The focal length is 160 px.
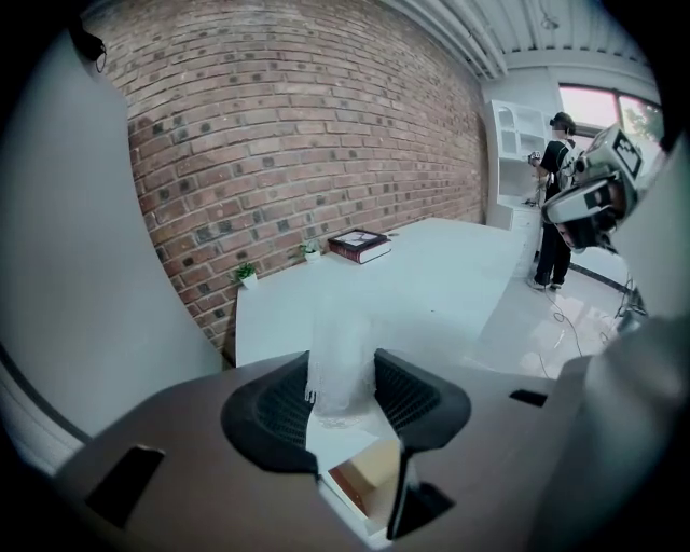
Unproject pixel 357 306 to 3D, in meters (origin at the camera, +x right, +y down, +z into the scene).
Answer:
(0.031, 0.074, 0.371)

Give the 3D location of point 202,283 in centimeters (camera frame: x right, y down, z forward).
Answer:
(-50.8, 3.0, 47.5)

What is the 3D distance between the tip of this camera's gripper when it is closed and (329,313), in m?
0.26

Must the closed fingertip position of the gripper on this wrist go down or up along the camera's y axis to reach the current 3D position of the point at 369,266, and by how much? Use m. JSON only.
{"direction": "up", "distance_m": 0.080}

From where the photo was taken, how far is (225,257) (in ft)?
1.64

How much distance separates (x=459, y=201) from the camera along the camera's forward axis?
127.1 centimetres

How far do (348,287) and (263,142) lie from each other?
56.4 cm

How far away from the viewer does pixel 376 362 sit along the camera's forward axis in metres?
0.09

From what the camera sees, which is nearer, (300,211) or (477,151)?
(300,211)

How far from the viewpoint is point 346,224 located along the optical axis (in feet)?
2.37

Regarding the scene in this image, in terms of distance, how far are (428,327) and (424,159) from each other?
1077 mm

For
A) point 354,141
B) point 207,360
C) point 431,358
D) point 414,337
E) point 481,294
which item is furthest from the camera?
point 354,141

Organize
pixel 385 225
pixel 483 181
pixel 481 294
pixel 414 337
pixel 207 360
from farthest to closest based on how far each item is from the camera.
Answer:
1. pixel 483 181
2. pixel 385 225
3. pixel 207 360
4. pixel 481 294
5. pixel 414 337

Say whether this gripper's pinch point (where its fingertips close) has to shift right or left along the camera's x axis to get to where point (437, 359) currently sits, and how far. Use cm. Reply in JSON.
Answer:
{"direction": "right", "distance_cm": 14.0}

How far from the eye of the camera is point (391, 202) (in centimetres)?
82.4

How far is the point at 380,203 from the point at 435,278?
53.6 cm

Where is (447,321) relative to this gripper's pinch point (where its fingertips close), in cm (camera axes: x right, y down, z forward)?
(19.5, 3.9, 17.0)

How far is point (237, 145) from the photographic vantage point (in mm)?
391

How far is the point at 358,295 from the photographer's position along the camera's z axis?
0.41m

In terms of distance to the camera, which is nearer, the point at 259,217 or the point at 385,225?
the point at 259,217

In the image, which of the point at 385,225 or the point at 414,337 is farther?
the point at 385,225

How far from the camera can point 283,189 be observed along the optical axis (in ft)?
1.74

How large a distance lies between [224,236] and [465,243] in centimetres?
92.0

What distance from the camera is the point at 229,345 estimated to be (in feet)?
1.95

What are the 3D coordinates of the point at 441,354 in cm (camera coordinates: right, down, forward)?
(15.9, 13.0, 22.7)

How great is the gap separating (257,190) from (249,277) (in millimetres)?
303

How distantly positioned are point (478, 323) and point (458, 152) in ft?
5.26
